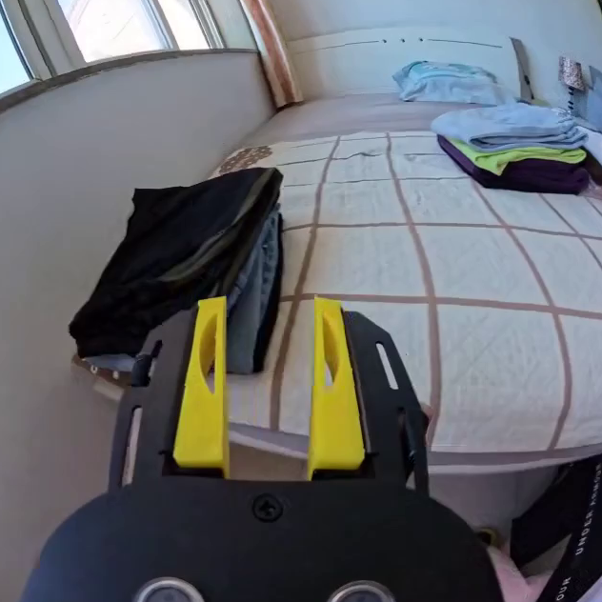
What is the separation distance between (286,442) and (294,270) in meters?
0.34

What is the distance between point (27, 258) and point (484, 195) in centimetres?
127.2

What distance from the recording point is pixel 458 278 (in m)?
0.47

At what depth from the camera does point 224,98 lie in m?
1.34

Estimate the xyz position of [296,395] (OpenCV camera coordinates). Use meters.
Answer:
(-0.004, 0.144, 0.394)

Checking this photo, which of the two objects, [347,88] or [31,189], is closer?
[31,189]

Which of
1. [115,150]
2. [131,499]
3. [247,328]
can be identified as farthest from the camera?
[115,150]

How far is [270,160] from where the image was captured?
3.548ft

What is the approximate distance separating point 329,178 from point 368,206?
234 millimetres

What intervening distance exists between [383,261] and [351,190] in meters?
0.34

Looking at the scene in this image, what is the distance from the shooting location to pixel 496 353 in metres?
0.36

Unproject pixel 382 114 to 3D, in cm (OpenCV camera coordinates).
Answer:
(54.9, -115.3, 142.1)

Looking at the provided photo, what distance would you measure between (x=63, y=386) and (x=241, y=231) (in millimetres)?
706

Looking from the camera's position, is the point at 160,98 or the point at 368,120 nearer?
the point at 160,98

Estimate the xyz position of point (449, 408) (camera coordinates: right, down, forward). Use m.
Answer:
(0.218, 0.151, 0.342)

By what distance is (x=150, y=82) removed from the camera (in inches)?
31.41

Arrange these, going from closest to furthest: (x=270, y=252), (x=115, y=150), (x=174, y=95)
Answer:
(x=270, y=252) → (x=115, y=150) → (x=174, y=95)

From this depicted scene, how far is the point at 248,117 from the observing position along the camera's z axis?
1.62 m

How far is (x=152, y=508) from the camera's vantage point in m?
0.04

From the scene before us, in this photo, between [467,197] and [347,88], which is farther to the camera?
[347,88]

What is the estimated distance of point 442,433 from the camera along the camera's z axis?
33.3 centimetres

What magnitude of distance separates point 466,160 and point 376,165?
1.005 ft

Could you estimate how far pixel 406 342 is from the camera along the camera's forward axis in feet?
1.34
